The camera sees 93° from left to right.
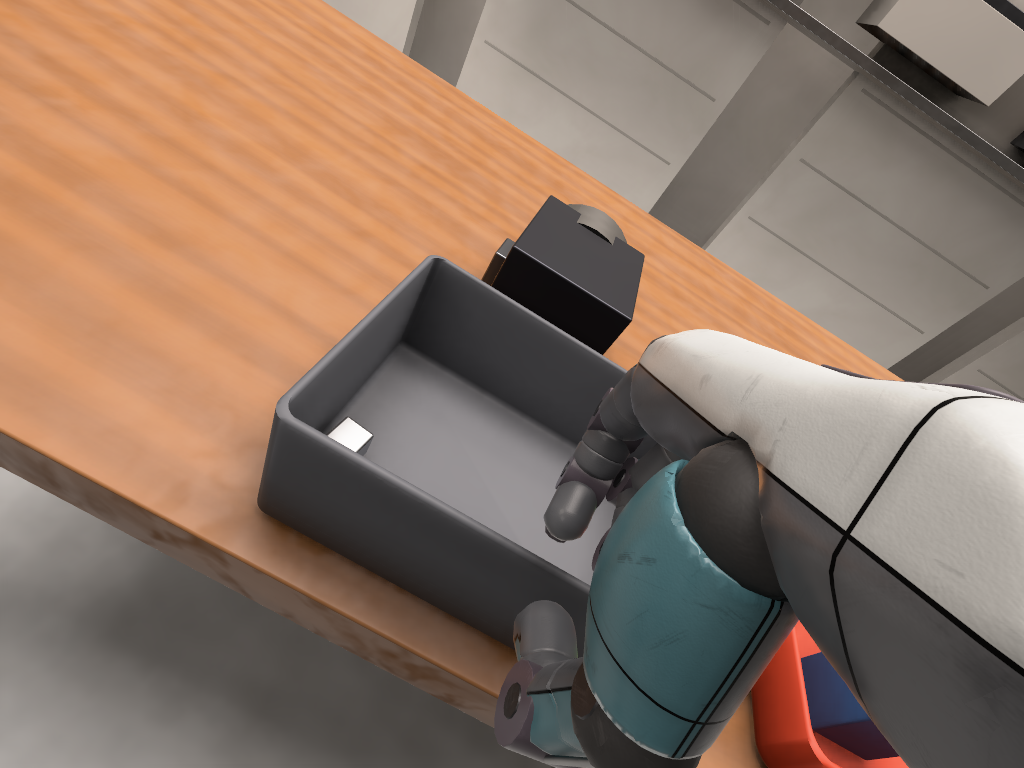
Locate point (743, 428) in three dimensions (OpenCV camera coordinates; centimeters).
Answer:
(4.4, 0.9, 9.3)

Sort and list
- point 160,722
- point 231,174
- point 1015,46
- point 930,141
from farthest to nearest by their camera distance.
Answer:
point 930,141 → point 1015,46 → point 160,722 → point 231,174

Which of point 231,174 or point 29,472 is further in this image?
point 231,174

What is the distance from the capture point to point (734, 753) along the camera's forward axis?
311 millimetres

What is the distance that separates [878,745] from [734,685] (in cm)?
36.5

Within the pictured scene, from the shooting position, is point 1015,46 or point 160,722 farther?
point 1015,46

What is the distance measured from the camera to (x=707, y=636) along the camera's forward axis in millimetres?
88

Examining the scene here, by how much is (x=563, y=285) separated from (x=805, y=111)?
2.520 meters

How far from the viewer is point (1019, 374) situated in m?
2.249

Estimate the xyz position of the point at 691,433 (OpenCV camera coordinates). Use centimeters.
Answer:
(4.1, 1.1, 11.0)

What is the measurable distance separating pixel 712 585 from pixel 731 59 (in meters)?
2.335

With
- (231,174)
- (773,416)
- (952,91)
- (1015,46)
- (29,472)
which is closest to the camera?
(773,416)

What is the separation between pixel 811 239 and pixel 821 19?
87.9cm

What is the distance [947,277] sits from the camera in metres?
2.097

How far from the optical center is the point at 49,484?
270 millimetres

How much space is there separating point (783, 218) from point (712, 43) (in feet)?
2.523

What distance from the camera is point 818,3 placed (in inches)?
78.19

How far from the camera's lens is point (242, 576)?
27.0cm

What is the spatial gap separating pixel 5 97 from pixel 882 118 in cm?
244.6

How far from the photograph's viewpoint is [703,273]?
2.749ft

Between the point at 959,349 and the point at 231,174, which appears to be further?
the point at 959,349

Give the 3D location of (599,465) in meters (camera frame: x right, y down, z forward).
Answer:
(0.037, 0.035, 0.206)

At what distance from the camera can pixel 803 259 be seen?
7.277 ft
